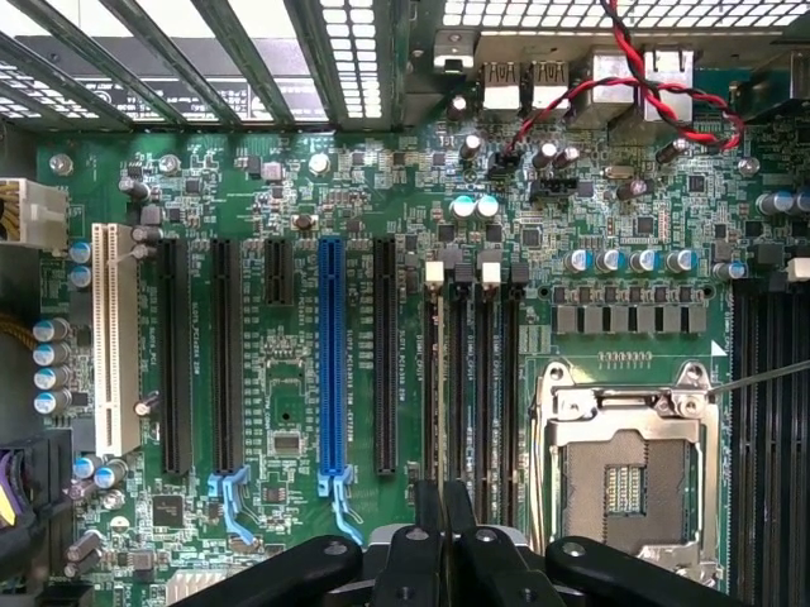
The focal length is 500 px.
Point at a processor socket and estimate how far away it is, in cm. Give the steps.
Location: (629, 474)
Edges: (532, 473), (718, 473)
Apparent size = 718 - 532 = 186 px
True size ≈ 7.6 cm
Depth = focal length · true size / apparent size = 500 · 7.6 / 186 = 20.4 cm
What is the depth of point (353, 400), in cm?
19.8
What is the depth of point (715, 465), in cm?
20.0
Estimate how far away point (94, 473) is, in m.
0.192
